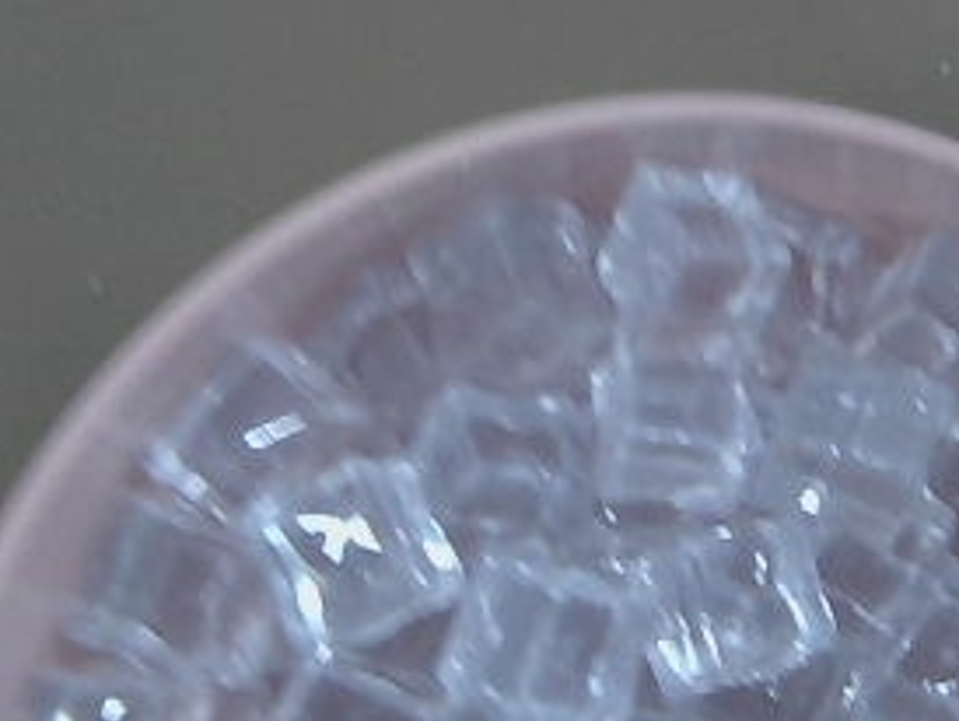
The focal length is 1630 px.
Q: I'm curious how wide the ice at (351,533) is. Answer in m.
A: 0.023m.
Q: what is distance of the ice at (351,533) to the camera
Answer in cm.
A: 22.7cm.
